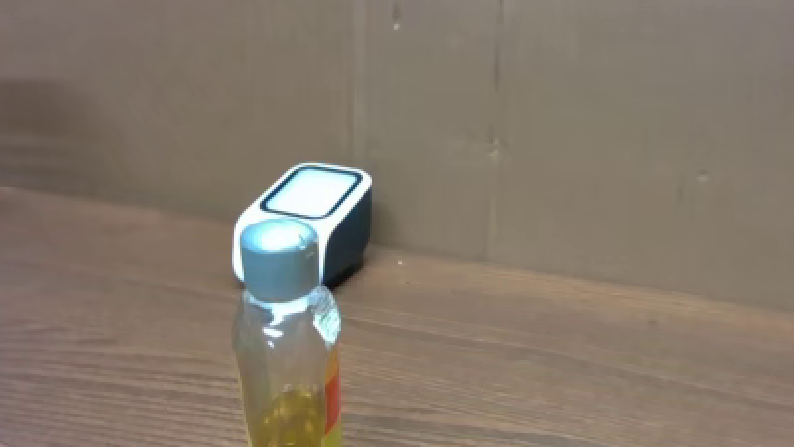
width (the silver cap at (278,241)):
2.9 centimetres.
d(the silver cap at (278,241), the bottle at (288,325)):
3.6 centimetres.
